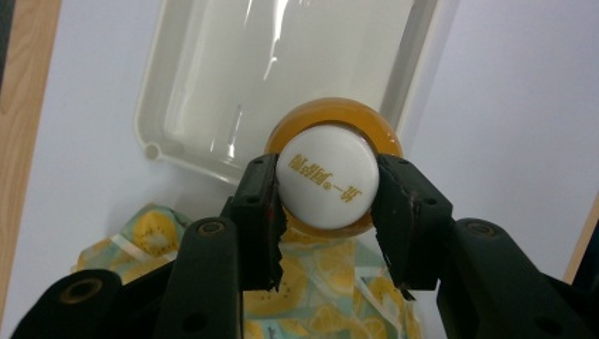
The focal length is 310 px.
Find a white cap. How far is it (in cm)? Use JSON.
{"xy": [327, 168], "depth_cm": 9.4}
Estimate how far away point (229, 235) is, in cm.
7.1
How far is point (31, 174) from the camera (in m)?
0.313
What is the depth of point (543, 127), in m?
0.240
